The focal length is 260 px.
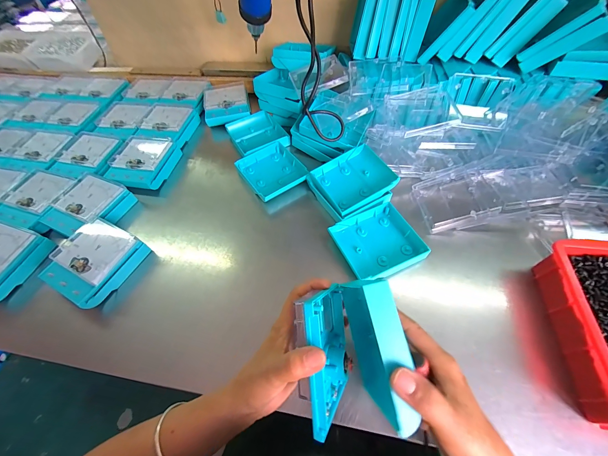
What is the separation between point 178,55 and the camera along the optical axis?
0.690 metres

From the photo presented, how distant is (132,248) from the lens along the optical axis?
39.3 centimetres

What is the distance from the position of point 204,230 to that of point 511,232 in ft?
1.651

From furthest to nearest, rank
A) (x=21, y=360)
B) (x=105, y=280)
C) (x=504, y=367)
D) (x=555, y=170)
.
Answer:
(x=21, y=360), (x=555, y=170), (x=105, y=280), (x=504, y=367)

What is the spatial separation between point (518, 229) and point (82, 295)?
0.660 m

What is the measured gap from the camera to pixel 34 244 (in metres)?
0.411

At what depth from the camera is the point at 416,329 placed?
9.76 inches

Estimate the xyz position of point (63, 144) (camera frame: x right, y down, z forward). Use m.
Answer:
(-0.489, -0.171, 0.528)

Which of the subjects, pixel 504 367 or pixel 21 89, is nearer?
pixel 504 367

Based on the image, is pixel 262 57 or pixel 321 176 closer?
pixel 321 176

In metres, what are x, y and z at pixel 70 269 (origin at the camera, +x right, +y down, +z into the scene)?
(-0.340, 0.060, 0.378)

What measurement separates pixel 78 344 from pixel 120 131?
1.383ft

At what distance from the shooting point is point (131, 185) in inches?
18.44

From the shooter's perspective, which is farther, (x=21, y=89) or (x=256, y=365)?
(x=21, y=89)

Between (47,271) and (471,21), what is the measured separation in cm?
76.8

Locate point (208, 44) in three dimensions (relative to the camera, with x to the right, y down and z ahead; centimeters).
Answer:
(-24.0, -46.1, 65.3)

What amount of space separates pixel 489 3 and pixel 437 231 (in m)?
0.362

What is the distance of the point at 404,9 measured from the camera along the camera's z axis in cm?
43.7

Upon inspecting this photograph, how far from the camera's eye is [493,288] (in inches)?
14.27

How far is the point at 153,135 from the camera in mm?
552

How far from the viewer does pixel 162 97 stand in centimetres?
61.3

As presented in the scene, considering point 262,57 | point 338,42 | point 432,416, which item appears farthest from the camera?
point 262,57
